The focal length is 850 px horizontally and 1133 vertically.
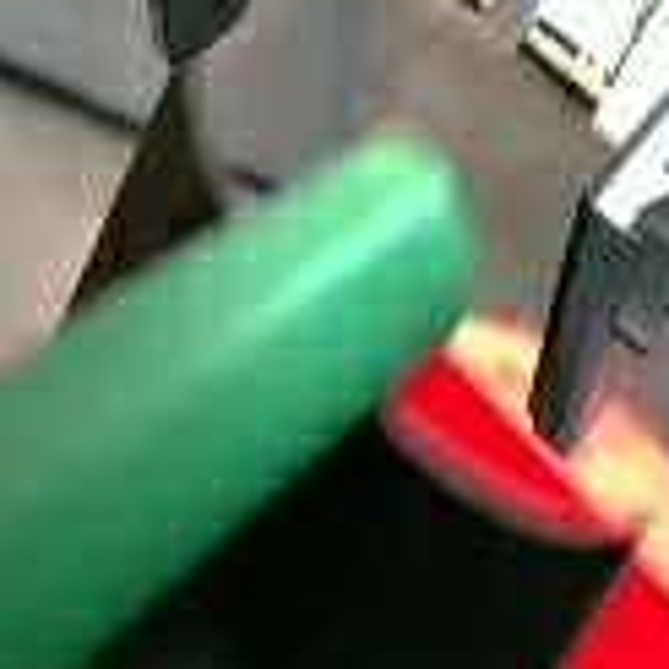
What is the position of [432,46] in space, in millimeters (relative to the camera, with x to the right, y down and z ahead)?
(74, -162, 638)

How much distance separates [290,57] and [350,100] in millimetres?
86

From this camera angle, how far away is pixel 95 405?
10.7 centimetres

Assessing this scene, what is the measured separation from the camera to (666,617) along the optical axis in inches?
9.84

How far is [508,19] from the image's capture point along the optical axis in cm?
148.5

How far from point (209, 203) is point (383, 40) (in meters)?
0.502

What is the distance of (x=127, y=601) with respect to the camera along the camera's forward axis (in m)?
0.107

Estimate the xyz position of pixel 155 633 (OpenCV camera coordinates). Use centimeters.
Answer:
(-3.4, 4.2, 15.9)

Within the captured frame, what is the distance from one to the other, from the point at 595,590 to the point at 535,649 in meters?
0.013

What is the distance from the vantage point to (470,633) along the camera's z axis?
0.147 meters

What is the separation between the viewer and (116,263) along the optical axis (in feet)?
0.622

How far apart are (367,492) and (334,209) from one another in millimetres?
43

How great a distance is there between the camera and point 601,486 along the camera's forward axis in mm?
283

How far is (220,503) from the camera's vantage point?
11.5cm

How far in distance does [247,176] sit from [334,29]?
175 mm

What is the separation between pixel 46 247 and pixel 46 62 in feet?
0.426

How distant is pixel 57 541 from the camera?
0.101 meters

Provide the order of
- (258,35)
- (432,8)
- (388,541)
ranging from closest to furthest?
(388,541) → (258,35) → (432,8)

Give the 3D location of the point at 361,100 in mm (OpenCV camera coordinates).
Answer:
(21, -134, 650)

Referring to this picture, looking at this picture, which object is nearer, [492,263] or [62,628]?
[62,628]

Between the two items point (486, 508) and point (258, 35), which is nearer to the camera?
point (486, 508)

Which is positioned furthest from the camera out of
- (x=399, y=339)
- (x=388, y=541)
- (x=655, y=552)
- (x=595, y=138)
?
(x=595, y=138)

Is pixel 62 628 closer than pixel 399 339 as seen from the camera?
Yes
